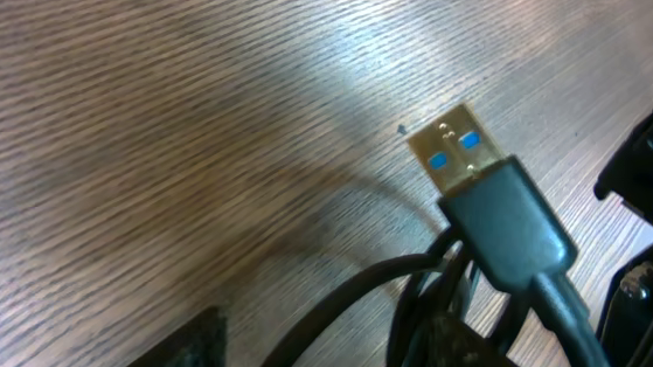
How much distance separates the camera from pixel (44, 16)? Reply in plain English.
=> From the lens, pixel (44, 16) is about 9.9 centimetres away.
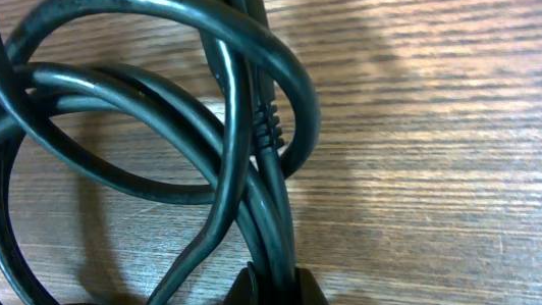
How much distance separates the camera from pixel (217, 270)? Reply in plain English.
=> From the lens, pixel (217, 270) is about 11.7 centimetres away.
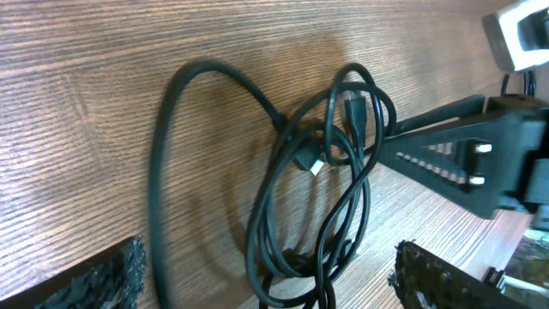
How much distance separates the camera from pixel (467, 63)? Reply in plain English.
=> From the lens, pixel (467, 63) is about 36.5 centimetres away.
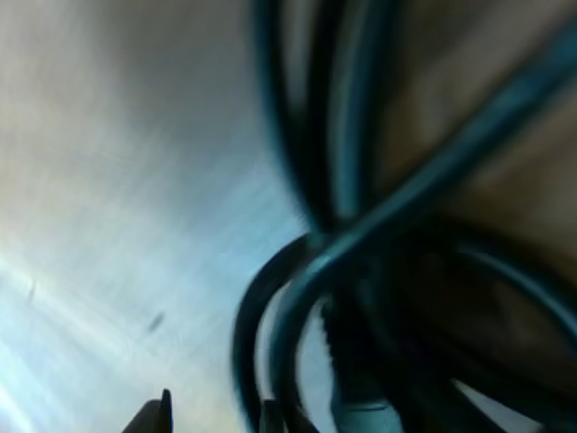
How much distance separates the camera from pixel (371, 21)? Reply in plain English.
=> From the lens, pixel (371, 21) is about 8.3 centimetres away.
